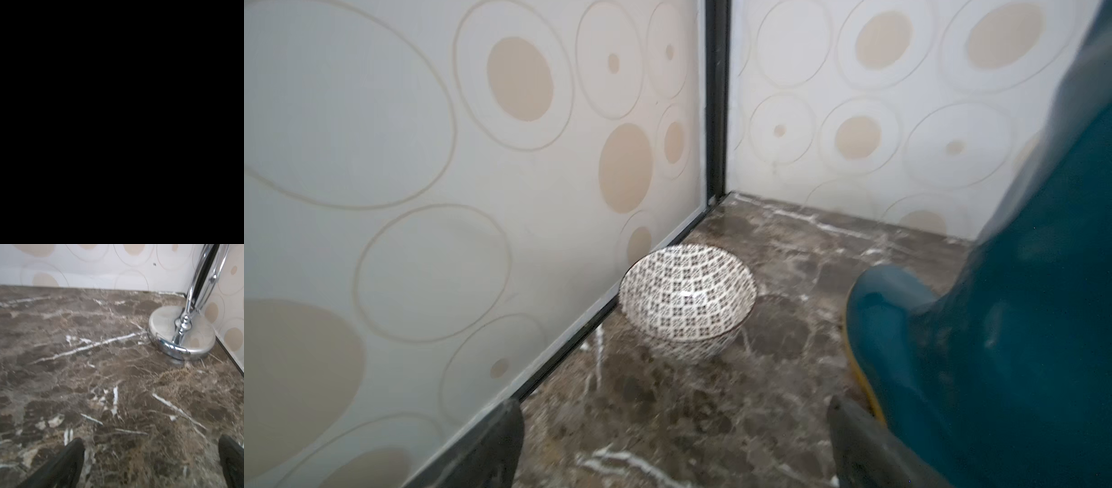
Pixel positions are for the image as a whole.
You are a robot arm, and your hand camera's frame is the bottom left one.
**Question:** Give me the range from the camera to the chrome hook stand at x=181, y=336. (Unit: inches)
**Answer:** About 9.6 inches.

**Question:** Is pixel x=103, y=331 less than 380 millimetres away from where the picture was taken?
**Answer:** Yes.

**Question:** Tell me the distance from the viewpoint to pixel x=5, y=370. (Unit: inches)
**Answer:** Looks like 8.9 inches.

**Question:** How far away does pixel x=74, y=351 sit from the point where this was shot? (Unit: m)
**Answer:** It's about 0.247 metres away.

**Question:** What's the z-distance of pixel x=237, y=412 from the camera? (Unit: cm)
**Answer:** Depth: 17.5 centimetres.

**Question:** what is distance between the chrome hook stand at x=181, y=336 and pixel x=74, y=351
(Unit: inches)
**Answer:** The distance is about 7.6 inches.

